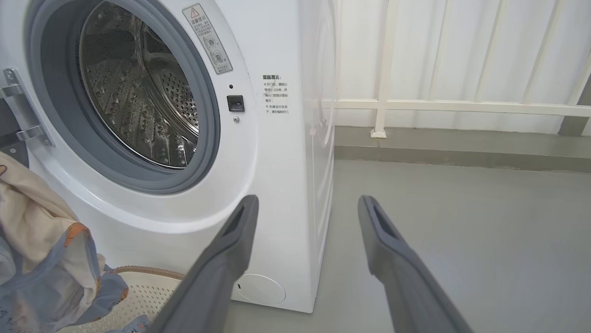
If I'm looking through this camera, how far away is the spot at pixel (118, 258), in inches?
Estimated at 21.9 inches.

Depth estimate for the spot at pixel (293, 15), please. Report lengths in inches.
That's 9.7 inches.

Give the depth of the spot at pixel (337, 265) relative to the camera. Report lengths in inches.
24.8 inches, roughly.

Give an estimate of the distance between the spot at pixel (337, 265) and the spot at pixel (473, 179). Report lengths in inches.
approx 25.5 inches

